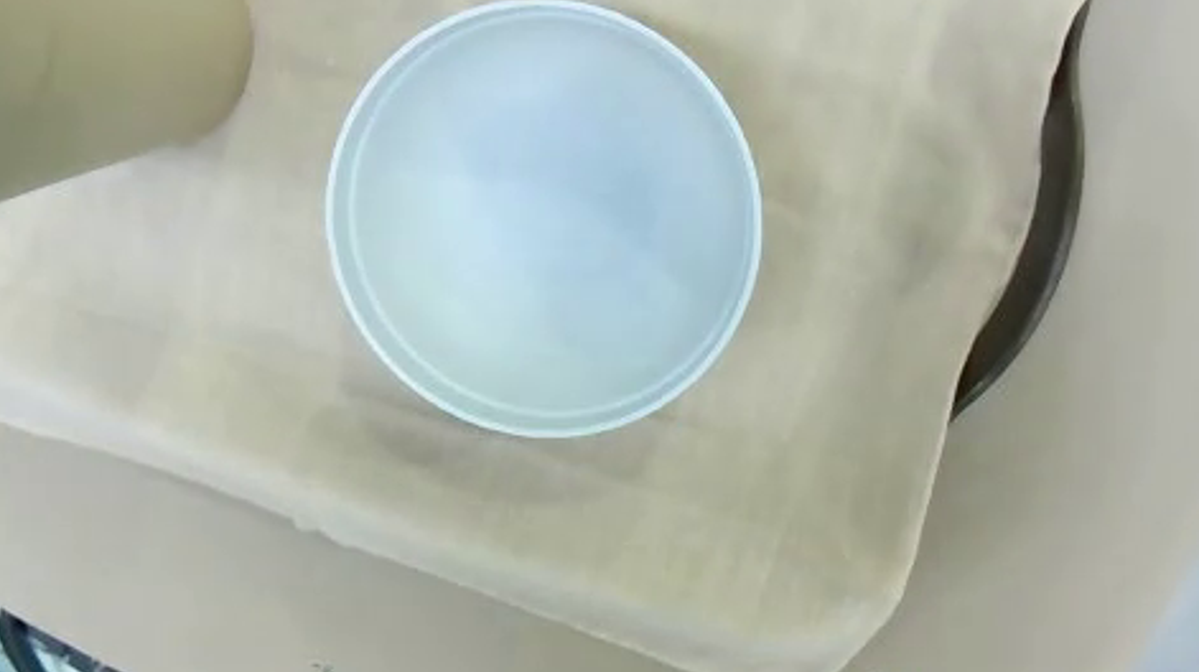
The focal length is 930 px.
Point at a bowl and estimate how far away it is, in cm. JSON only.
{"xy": [543, 192], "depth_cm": 26.8}
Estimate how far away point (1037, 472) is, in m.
0.286
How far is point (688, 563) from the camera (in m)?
0.300
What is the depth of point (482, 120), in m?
0.259
